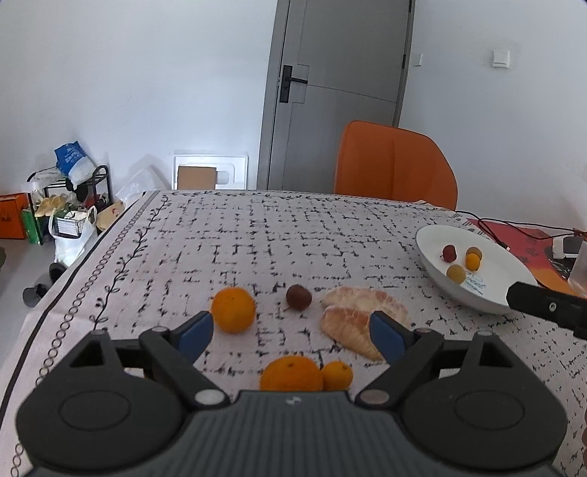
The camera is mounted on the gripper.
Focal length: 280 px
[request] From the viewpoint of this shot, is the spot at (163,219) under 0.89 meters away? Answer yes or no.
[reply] yes
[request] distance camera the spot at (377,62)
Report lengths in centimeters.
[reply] approximately 147.8 centimeters
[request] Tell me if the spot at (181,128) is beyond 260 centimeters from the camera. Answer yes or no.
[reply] no
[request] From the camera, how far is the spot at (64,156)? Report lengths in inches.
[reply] approximately 48.0 inches
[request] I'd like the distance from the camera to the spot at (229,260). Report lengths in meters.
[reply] approximately 0.316 meters
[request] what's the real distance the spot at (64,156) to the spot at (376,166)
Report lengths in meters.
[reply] approximately 1.695 meters
